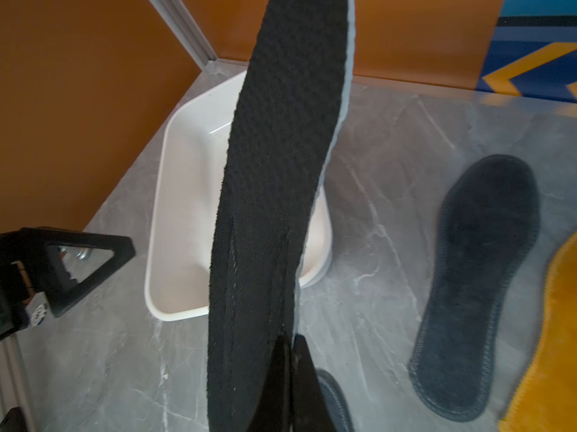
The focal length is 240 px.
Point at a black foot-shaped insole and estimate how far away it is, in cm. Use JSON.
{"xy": [489, 212], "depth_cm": 26.5}
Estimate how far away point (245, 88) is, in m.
0.119
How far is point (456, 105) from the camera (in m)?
0.331
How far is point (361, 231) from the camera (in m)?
0.310
